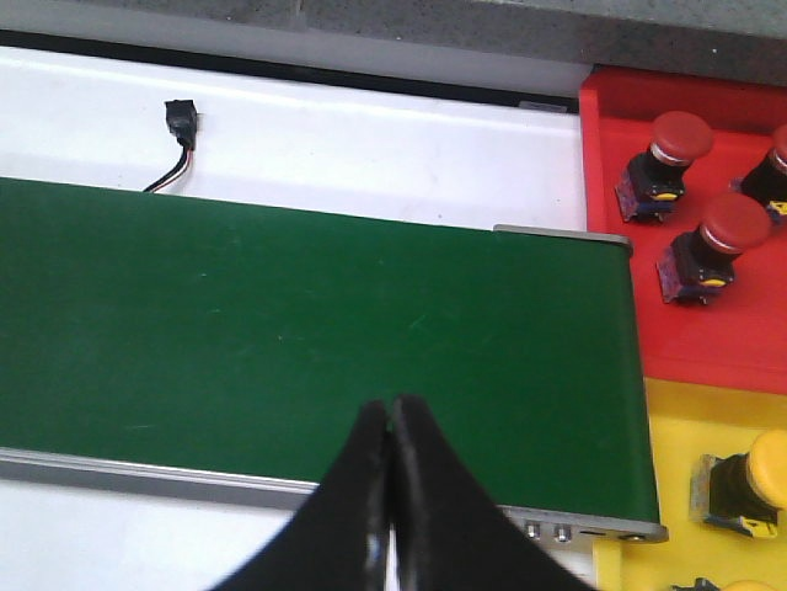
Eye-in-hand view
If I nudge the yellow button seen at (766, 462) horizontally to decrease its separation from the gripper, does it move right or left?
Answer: left
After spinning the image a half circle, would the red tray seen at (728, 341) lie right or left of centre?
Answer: left
